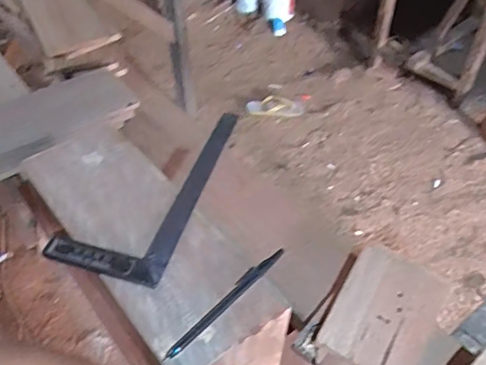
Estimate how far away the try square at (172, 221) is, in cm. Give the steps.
Edges: (43, 255), (236, 116)
Real size across the line of sight ≈ 28.2 cm
Size in the image = √((236 − 43)² + (255 − 116)²) = 238 px
Focal length ≈ 490 px
Depth = focal length × real size ÷ size in the image = 490 × 28.2 ÷ 238 = 58.1 cm
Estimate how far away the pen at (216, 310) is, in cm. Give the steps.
Edges: (164, 358), (282, 248)
Real size across the line of sight ≈ 15.2 cm
Size in the image = √((282 − 164)² + (358 − 248)²) = 161 px
Depth = focal length × real size ÷ size in the image = 490 × 15.2 ÷ 161 = 46.3 cm
